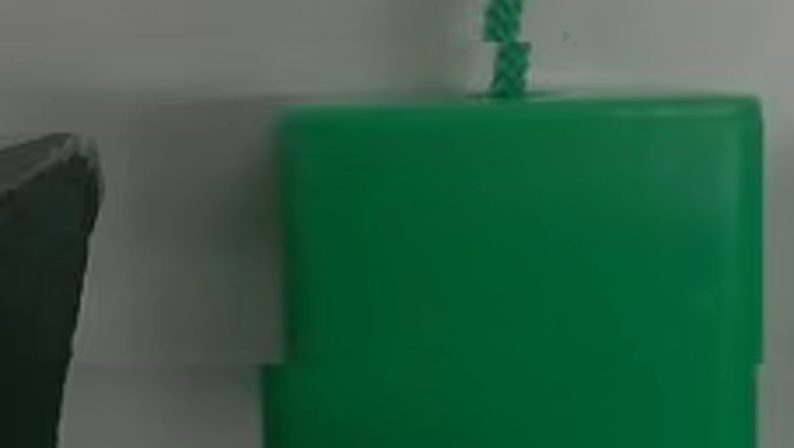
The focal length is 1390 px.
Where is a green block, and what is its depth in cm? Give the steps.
Location: (512, 344)
Edge pixels: (283, 356), (759, 348)
Size in pixels = √((759 - 283)² + (356 - 348)²) = 476 px
True size ≈ 3.1 cm
Depth = focal length · true size / size in pixels = 1390 · 3.1 / 476 = 9.1 cm
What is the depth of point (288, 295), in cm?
8.9
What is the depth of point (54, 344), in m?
0.085
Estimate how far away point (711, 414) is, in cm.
9.0
